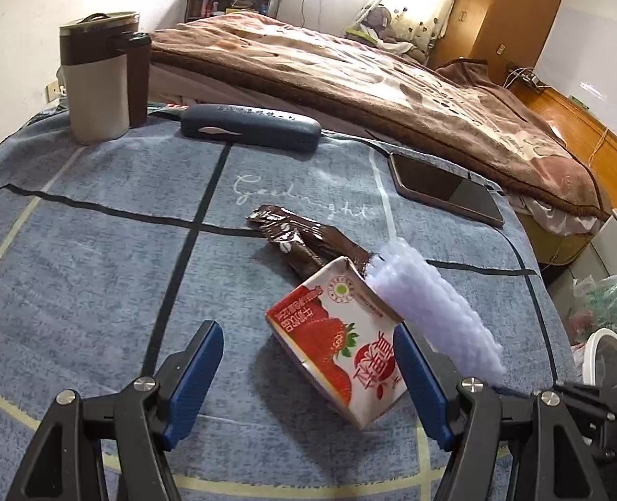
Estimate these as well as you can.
Need the farther of the brown wrapper near [302, 244] and pixel [441, 341] from the camera. brown wrapper near [302, 244]
So how far away from us is the strawberry carton near [335, 348] in this picture in inches? Number only. 4.9
what is distance of pixel [278, 356] to the camera
[inches] Number only. 6.0
